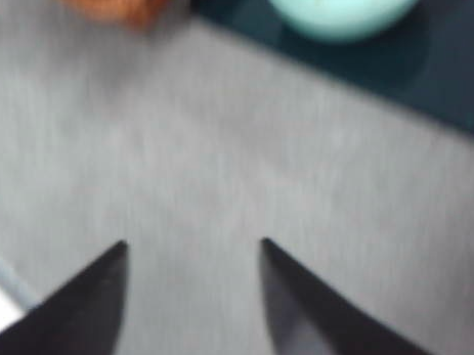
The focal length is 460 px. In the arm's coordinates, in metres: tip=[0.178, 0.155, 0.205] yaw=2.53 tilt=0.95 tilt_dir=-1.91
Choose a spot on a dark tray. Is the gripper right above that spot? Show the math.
Dark tray: at (441, 63)
Spot straight below the gripper: (300, 342)
Error right in the image ≈ 0.114 m
Error up in the image ≈ 0.169 m
Image right, in the arm's axes = (cos(yaw), sin(yaw)) = (cos(2.53), sin(2.53)) = (-0.819, 0.574)
Image up, in the arm's axes = (-sin(yaw), cos(yaw)) = (-0.574, -0.819)
Move = error right × image right + error up × image up = 0.114 × (-0.819, 0.574) + 0.169 × (-0.574, -0.819) = (-0.190, -0.073) m
Target = tip + move = (0.178, 0.155) + (-0.190, -0.073) = (-0.012, 0.082) m
Length of the move = √((-0.190)² + (-0.073)²) = 0.204 m
Lined up (within 0.02 m)? 0.204 ≥ 0.02, so no
